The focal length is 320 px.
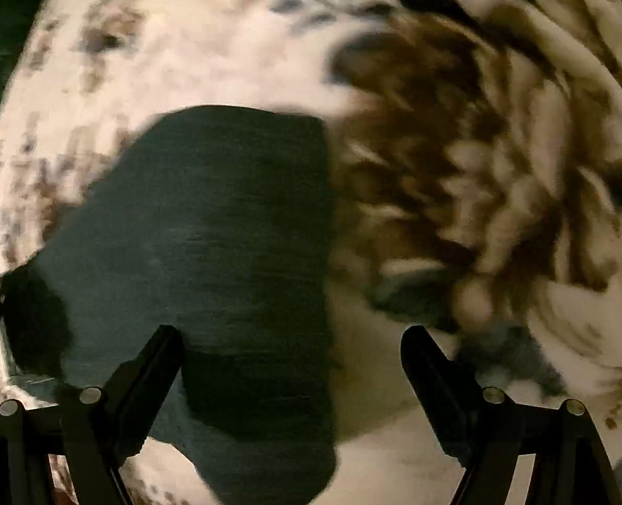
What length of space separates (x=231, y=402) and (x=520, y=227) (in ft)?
0.471

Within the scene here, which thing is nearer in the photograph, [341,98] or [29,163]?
[341,98]

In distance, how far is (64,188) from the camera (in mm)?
268

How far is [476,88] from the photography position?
118 mm

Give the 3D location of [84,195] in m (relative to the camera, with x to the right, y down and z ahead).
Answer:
(-0.214, -0.053, 0.241)

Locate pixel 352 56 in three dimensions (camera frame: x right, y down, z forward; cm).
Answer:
(2.3, -10.0, 13.9)

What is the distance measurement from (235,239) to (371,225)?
62 mm

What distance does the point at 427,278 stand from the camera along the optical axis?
0.440 ft

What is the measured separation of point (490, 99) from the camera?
0.382 ft

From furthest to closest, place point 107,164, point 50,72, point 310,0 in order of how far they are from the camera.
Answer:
point 50,72 > point 107,164 > point 310,0

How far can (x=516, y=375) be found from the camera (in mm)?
117

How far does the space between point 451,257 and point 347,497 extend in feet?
0.522

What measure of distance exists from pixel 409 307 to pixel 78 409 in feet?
0.437

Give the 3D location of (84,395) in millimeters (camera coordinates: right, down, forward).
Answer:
(-62, 41, 65)

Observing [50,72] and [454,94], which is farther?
[50,72]

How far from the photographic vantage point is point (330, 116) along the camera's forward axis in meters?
0.147

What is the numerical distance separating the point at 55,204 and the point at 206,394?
0.319 m

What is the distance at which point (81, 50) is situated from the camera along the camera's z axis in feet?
0.924

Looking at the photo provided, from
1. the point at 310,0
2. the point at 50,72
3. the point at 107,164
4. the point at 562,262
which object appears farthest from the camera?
the point at 50,72

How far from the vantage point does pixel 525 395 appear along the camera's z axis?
0.114 m

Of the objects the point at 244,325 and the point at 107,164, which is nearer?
the point at 244,325

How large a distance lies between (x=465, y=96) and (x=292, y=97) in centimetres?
8.8

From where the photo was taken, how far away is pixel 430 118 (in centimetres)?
12.9
